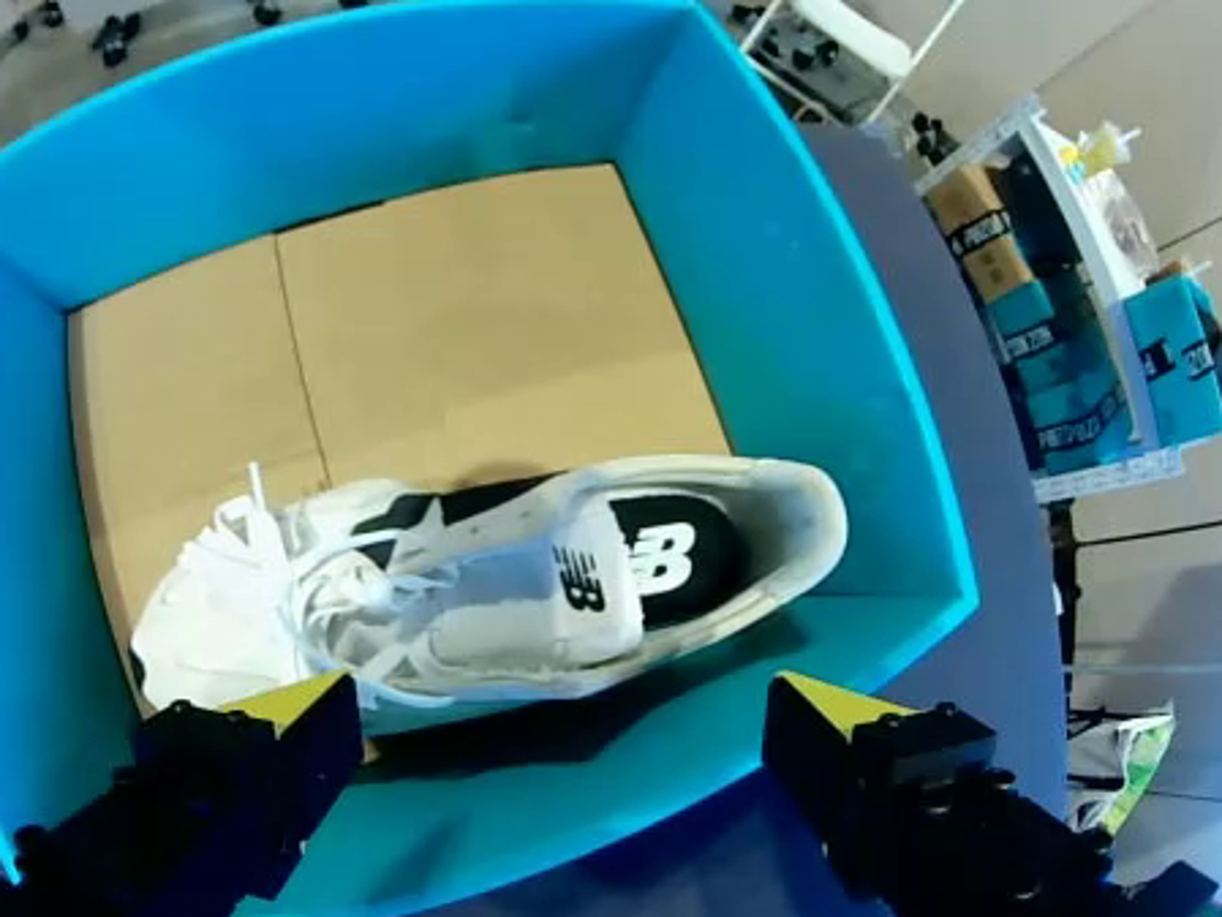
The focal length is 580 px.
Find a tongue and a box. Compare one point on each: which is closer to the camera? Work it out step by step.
Tongue: pixel (548, 599), depth: about 17.9 cm
Box: pixel (284, 129), depth: about 20.2 cm
Compare the depths: 17.9 < 20.2
Closer: tongue
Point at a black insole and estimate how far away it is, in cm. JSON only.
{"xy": [687, 551], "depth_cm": 25.1}
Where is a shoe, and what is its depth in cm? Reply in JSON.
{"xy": [483, 599], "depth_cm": 17.9}
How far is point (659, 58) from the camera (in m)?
0.24
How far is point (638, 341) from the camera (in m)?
0.31
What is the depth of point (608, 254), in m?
0.32
